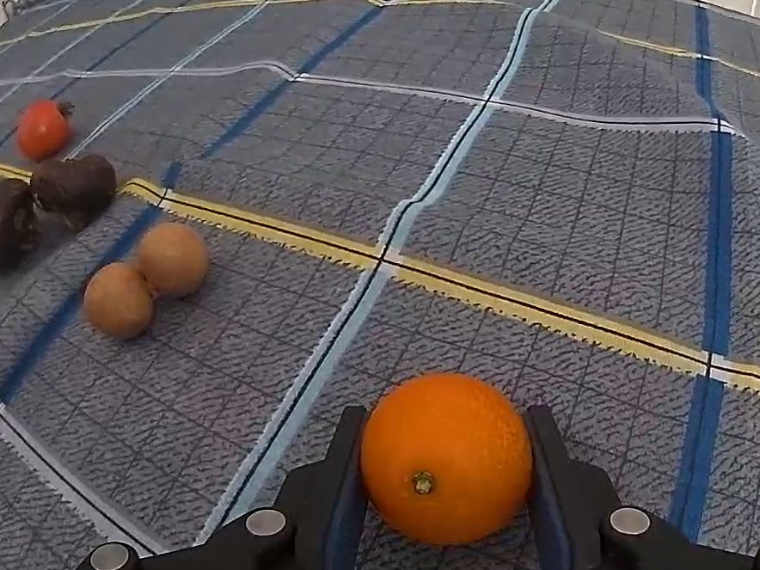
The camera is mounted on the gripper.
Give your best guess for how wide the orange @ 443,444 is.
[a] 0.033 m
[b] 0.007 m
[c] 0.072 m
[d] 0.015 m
[a]
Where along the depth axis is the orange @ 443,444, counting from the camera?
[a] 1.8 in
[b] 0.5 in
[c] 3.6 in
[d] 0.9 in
[c]
